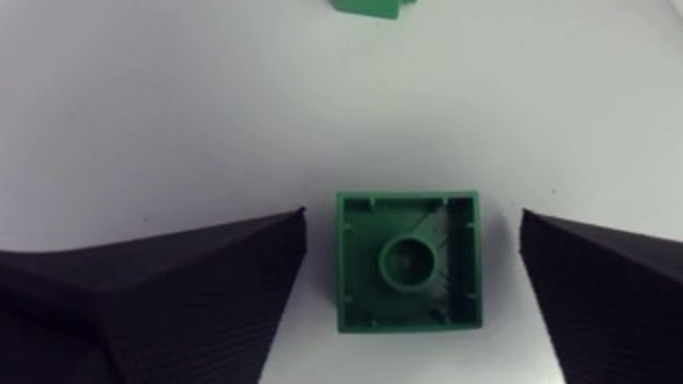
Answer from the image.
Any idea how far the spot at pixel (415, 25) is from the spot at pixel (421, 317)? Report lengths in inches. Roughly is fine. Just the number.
3
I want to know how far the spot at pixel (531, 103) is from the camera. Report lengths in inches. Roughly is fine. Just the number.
5
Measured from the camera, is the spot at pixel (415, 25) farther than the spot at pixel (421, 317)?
yes
